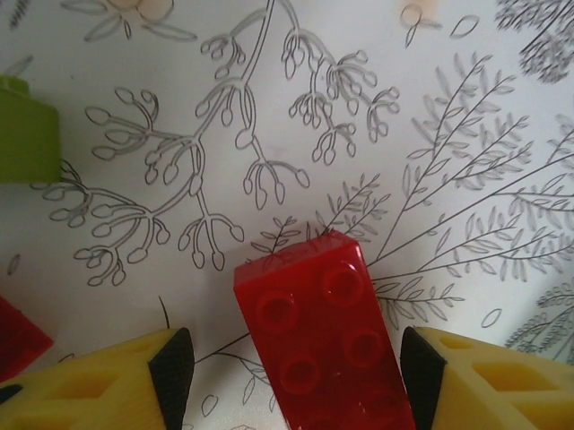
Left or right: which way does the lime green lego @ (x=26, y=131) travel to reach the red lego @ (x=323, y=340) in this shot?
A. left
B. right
B
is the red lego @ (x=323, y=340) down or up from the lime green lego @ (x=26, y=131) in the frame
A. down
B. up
A
